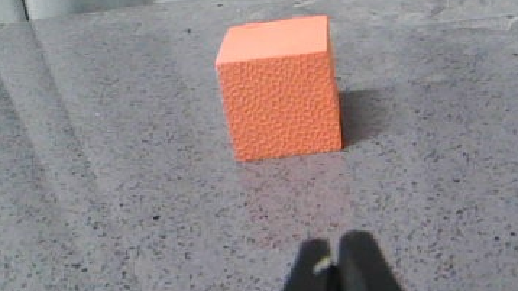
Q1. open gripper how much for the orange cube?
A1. 5.8 centimetres

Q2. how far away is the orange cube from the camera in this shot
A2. 35.8 centimetres

